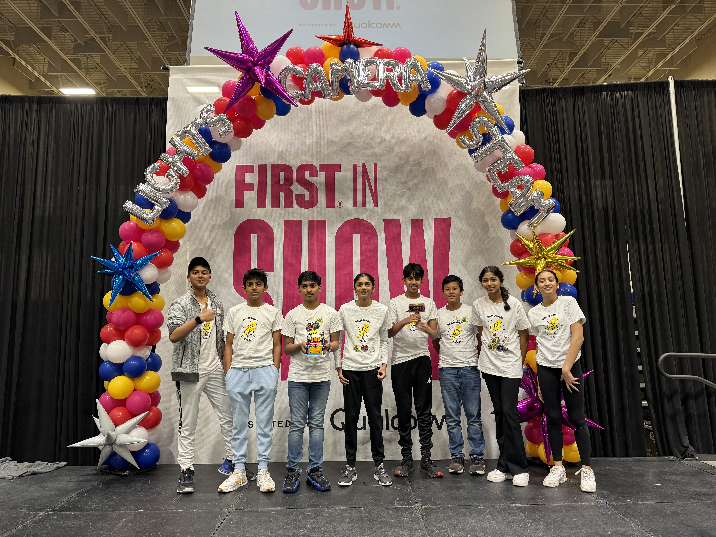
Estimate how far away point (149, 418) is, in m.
3.78
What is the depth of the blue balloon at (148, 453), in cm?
375.8
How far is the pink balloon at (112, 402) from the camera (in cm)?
366.4
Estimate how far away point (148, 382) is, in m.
3.74
